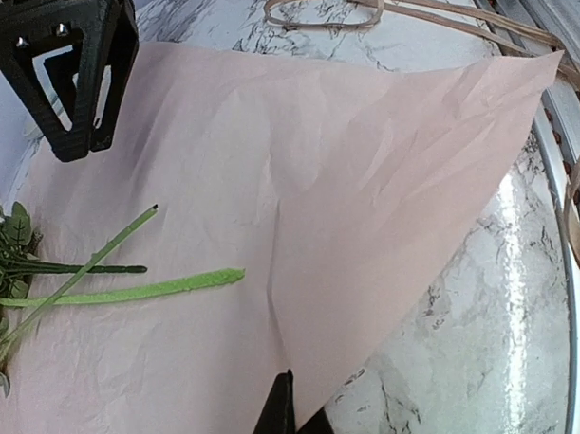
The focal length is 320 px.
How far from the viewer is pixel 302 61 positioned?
0.22 metres

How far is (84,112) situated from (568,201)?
233 mm

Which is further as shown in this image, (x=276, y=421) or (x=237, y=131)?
(x=237, y=131)

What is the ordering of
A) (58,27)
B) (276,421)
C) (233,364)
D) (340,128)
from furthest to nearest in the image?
(340,128)
(233,364)
(58,27)
(276,421)

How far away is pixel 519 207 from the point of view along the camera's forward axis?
0.412 feet

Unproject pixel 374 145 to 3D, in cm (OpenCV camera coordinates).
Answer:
(4.5, -3.8, 16.4)

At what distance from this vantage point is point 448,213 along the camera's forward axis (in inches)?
5.35

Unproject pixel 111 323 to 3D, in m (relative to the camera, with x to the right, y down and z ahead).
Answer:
(-0.123, 0.073, 0.189)

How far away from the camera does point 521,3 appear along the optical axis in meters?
0.17

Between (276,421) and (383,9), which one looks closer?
(276,421)

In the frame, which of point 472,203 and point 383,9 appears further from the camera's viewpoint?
point 383,9

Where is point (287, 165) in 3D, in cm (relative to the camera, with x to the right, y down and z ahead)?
(-0.2, -3.0, 18.4)

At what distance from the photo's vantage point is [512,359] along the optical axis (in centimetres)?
10.3

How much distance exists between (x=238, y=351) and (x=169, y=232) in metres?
0.09

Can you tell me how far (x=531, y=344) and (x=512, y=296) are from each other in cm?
2.3

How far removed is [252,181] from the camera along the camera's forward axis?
189 mm

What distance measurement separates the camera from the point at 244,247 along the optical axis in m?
0.17

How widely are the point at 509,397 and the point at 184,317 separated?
0.17m

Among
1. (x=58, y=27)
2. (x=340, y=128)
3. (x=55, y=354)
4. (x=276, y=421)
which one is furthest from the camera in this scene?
(x=55, y=354)

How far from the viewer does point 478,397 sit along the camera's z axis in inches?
4.01

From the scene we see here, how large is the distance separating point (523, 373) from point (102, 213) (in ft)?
0.99

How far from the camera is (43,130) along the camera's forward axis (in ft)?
0.38

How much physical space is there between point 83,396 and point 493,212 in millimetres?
285
